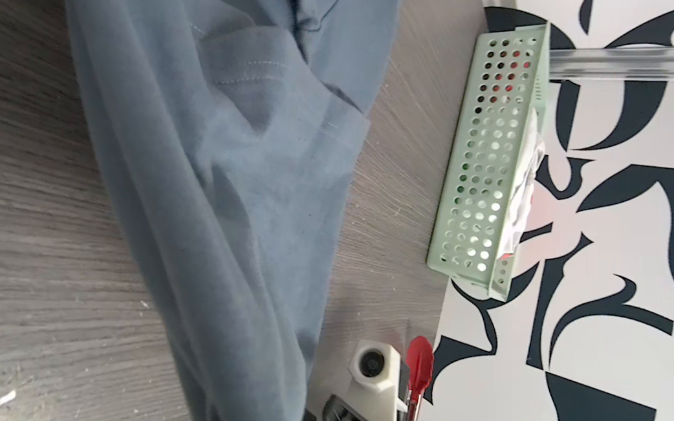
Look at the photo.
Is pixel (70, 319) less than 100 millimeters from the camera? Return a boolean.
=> false
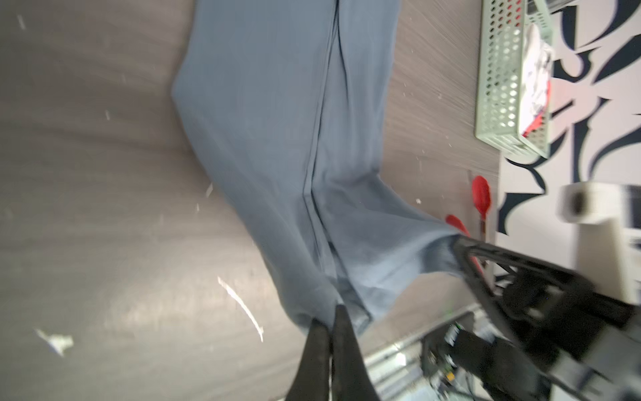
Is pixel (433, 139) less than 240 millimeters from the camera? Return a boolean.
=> false
